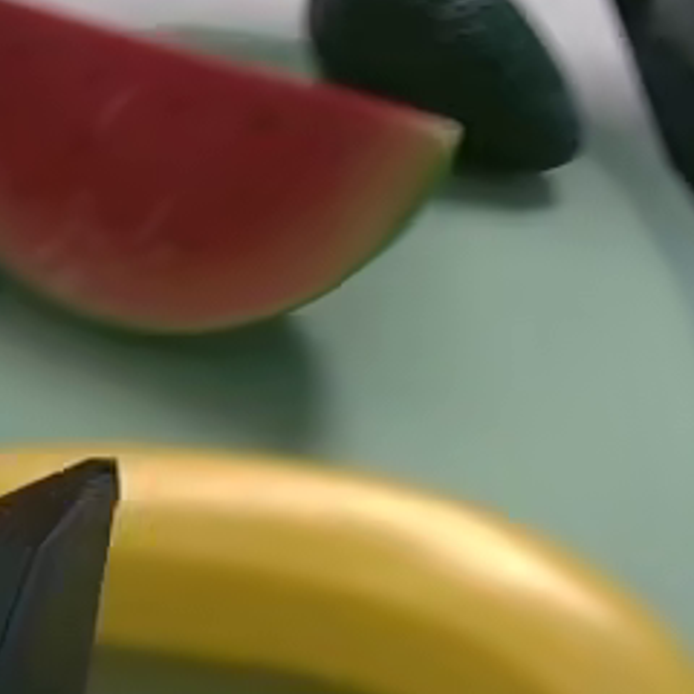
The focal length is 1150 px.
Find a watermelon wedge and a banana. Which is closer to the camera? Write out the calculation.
Watermelon wedge: pixel (172, 192), depth ≈ 22.6 cm
Banana: pixel (394, 597), depth ≈ 17.6 cm
Depths: 17.6 < 22.6
Closer: banana
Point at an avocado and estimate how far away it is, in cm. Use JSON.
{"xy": [414, 27], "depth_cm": 32.9}
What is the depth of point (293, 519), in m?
0.181
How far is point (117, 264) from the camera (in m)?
0.234
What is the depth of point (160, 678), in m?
0.199
